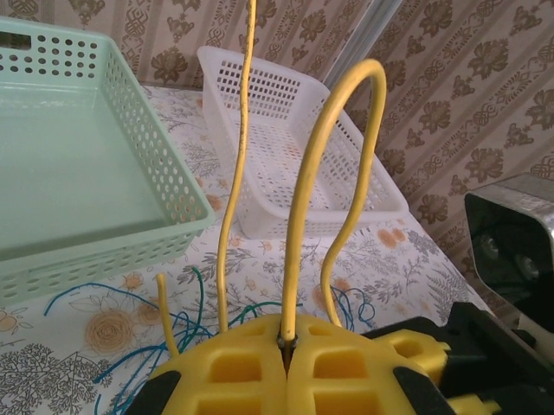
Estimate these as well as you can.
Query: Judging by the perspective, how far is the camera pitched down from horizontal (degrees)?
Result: 40
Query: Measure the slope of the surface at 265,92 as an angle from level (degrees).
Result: 78
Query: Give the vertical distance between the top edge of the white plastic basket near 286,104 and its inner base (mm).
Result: 101
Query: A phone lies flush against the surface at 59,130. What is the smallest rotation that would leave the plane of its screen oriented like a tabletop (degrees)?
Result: 0
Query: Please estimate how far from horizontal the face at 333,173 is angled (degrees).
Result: 79
